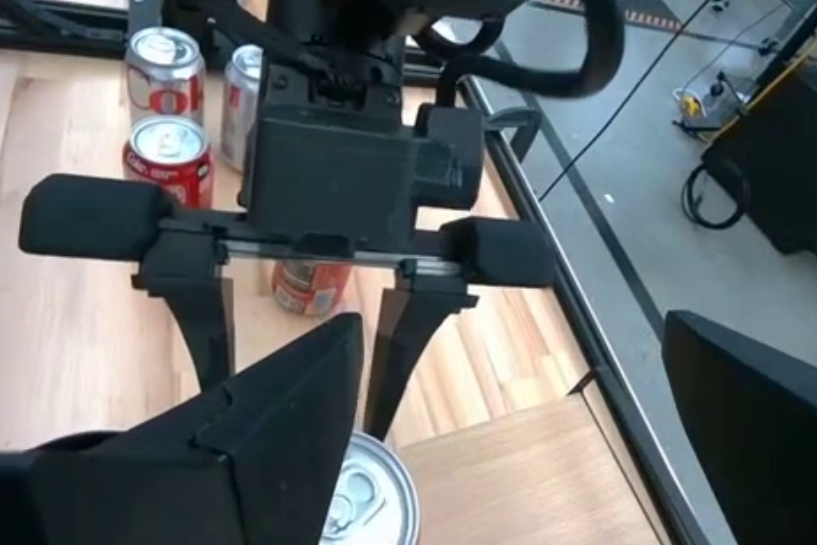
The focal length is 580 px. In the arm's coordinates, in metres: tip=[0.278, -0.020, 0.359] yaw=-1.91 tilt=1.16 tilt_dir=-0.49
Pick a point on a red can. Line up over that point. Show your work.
Red can: at (306, 282)
Spot straight below the gripper: (388, 517)
Gap right in the image ≈ -0.048 m
Gap up in the image ≈ 0.243 m
Image right, in the arm's axes = (cos(yaw), sin(yaw)) = (cos(-1.91), sin(-1.91)) = (-0.333, -0.943)
Image up, in the arm's axes = (-sin(yaw), cos(yaw)) = (0.943, -0.333)
Move = gap right * image right + gap up * image up = -0.048 * (-0.333, -0.943) + 0.243 * (0.943, -0.333) = (0.245, -0.036) m
New position = tip + move = (0.278, -0.020) + (0.245, -0.036) = (0.523, -0.056) m
Distance to move = sqrt(0.245^2 + (-0.036)^2) = 0.248 m
Lined up already (within 0.02 m)? 0.248 >= 0.02, so no
